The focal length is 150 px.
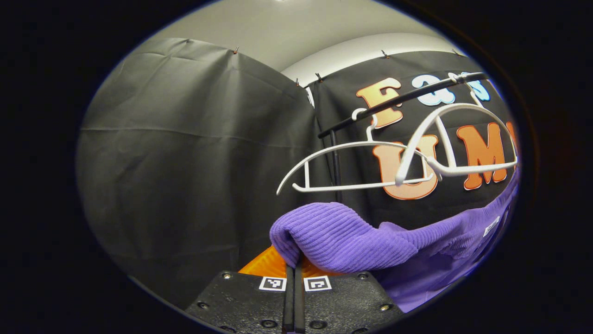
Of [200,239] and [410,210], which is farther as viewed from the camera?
[410,210]

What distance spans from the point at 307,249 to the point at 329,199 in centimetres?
68.4

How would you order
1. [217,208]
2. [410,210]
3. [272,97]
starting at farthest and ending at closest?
[272,97]
[410,210]
[217,208]

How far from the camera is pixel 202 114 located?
38.2 centimetres

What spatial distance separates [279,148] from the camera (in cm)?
61.8

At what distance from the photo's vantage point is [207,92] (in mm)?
395

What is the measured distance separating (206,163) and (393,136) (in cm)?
74.5

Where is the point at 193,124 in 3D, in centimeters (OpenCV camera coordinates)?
(-31.4, -15.7, 35.6)

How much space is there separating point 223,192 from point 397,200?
706 millimetres

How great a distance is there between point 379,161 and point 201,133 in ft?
2.406

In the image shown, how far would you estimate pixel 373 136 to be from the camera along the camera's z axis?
0.630 m

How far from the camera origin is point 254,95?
1.852 feet

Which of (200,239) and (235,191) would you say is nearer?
(200,239)

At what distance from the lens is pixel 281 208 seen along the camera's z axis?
0.545 meters

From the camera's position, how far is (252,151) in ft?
1.685

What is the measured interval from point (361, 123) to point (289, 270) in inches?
31.00

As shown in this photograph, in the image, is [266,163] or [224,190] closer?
[224,190]

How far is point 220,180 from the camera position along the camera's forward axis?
40.2 centimetres

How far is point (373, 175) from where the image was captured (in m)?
0.645

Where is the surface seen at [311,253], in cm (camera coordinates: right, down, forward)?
(1.0, 6.0, 8.0)

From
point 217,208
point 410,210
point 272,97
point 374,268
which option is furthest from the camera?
point 272,97

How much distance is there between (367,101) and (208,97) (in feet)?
2.465

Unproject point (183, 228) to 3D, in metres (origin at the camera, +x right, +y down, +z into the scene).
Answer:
(-0.296, 0.177, 0.278)
